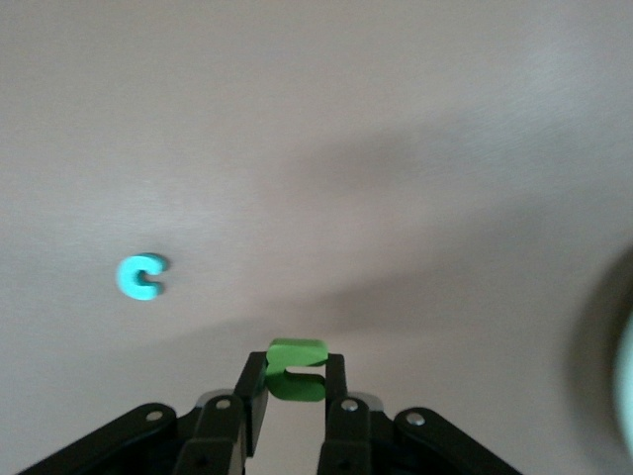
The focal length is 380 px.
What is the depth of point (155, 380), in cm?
22.1
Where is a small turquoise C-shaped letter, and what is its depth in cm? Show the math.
Pixel: (141, 276)
Edge pixels: (142, 253), (142, 300)
Span in pixels = 300 − 253 = 47 px
Actual span ≈ 2.6 cm
Depth = focal length × actual span ÷ span in pixels = 380 × 2.6 ÷ 47 = 21.0 cm
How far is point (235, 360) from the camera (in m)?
0.220
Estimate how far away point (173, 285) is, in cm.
21.4
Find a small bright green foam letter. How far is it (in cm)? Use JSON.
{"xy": [297, 387], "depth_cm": 14.8}
